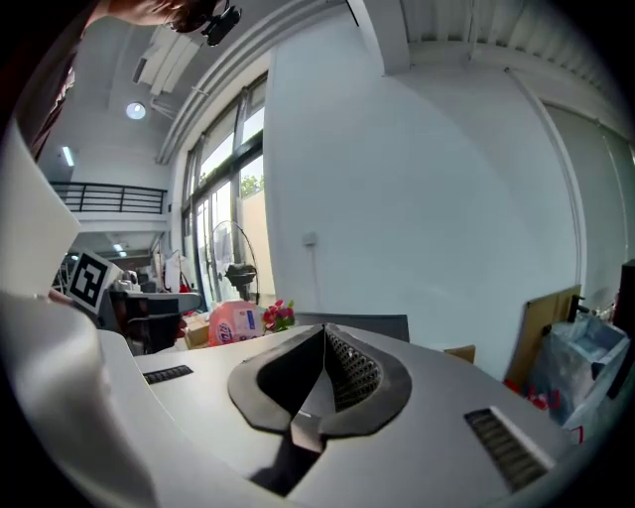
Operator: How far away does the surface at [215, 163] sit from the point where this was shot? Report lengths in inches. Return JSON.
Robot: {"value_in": 83.9}
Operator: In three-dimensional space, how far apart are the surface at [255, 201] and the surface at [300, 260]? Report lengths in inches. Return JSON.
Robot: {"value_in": 47.1}
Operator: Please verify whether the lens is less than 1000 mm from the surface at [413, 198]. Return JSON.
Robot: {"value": true}
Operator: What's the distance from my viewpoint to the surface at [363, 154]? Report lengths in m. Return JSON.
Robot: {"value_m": 0.805}
